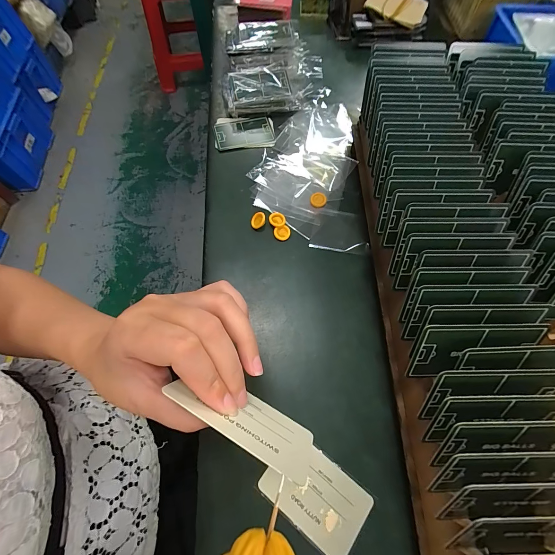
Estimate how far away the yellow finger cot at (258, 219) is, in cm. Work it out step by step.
Opposite edges: (258, 211), (258, 229)
Physical size ≈ 2.2 cm
Size in pixels = 229 − 211 = 18 px
Focal length ≈ 270 px
Distance = focal length × physical size ÷ size in pixels = 270 × 2.2 ÷ 18 = 33.0 cm
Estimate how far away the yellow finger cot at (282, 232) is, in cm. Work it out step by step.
Opposite edges: (273, 233), (291, 233)
Physical size ≈ 2.2 cm
Size in pixels = 291 − 273 = 18 px
Distance = focal length × physical size ÷ size in pixels = 270 × 2.2 ÷ 18 = 33.0 cm
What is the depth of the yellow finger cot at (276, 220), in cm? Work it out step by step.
Opposite edges: (268, 219), (285, 219)
Physical size ≈ 2.2 cm
Size in pixels = 285 − 268 = 17 px
Distance = focal length × physical size ÷ size in pixels = 270 × 2.2 ÷ 17 = 34.9 cm
